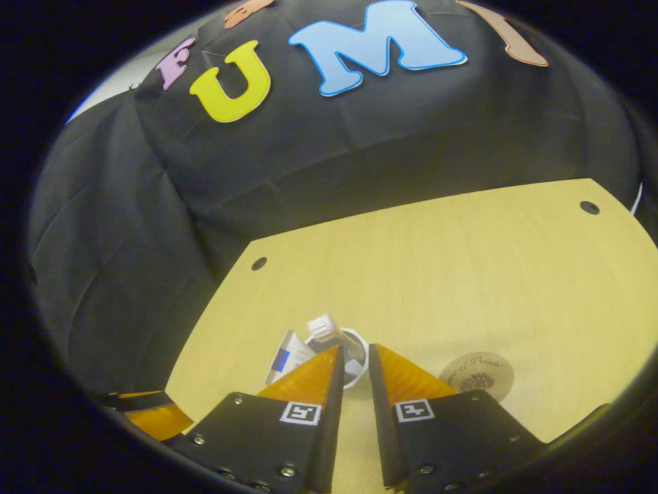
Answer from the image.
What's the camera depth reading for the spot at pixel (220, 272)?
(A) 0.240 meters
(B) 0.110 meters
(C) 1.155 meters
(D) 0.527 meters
(C)
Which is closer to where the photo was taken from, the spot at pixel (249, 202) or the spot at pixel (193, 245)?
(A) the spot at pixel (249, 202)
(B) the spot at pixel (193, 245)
(A)
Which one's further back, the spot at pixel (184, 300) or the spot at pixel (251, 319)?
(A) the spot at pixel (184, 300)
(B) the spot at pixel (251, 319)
(A)
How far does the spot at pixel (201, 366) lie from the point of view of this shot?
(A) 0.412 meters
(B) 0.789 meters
(A)
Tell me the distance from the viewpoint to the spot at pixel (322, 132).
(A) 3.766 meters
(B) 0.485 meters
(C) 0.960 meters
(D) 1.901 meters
(B)
